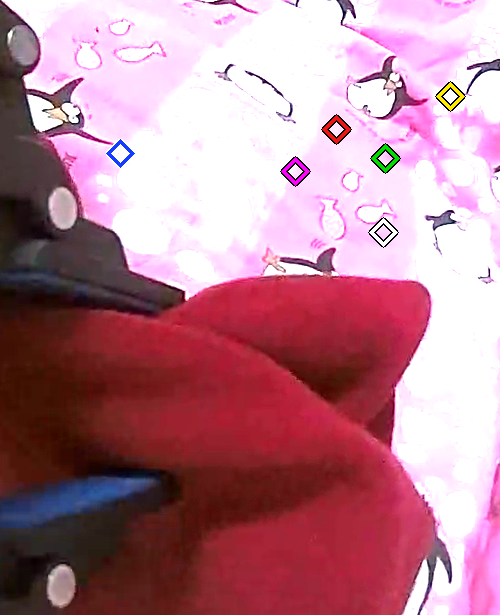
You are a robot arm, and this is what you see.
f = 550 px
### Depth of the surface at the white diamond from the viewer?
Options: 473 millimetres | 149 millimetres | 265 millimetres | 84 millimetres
265 millimetres

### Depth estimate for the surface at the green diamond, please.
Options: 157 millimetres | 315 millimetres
315 millimetres

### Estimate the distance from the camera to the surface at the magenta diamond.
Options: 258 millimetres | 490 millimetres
258 millimetres

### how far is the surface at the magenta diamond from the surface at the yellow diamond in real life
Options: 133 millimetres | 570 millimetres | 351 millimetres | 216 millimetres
133 millimetres

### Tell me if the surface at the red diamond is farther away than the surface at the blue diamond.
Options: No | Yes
Yes

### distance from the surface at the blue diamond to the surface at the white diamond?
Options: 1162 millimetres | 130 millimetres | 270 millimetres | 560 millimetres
130 millimetres

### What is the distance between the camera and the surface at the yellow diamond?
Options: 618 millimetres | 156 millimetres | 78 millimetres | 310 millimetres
310 millimetres

